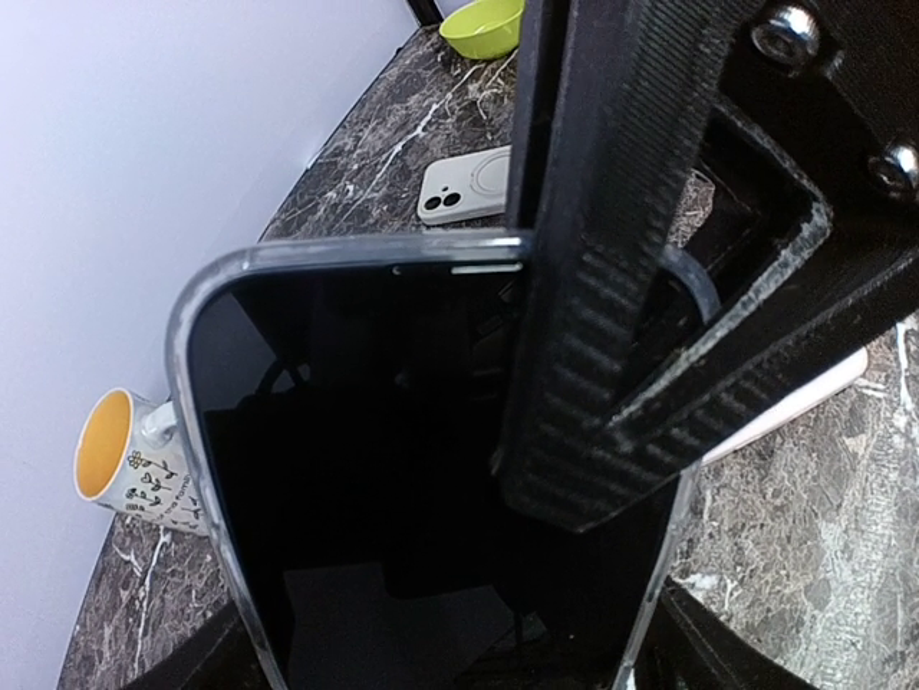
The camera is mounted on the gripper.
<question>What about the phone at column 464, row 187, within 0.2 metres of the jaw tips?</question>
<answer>No.</answer>
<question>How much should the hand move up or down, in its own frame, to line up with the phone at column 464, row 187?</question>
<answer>0.045 metres up.</answer>
